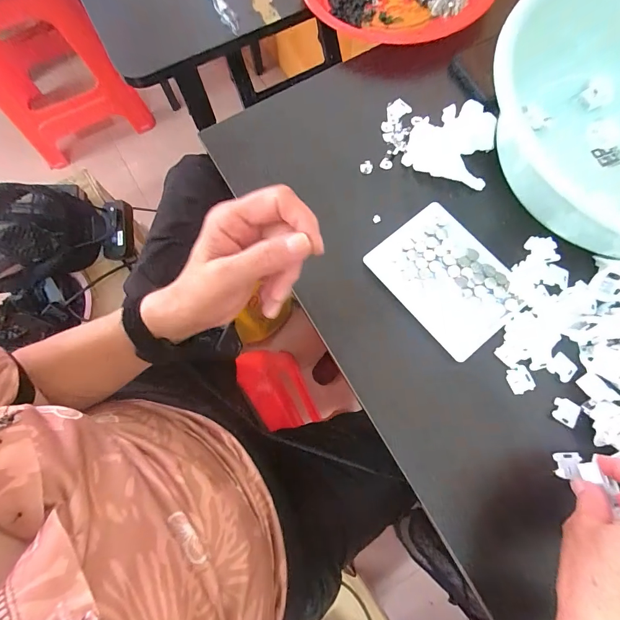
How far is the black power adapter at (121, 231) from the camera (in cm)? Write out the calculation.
Endpoints: (119, 200), (119, 261)
Physical span ≈ 10.7 cm
Span in pixels = 261 − 200 = 61 px
Focal length ≈ 350 px
Distance = focal length × physical span ÷ span in pixels = 350 × 10.7 ÷ 61 = 61.4 cm
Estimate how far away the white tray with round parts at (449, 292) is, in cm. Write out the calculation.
Endpoints: (399, 228), (497, 333)
Physical span ≈ 13.6 cm
Span in pixels = √((497 − 399)² + (333 − 228)²) = 144 px
Distance = focal length × physical span ÷ span in pixels = 350 × 13.6 ÷ 144 = 33.1 cm
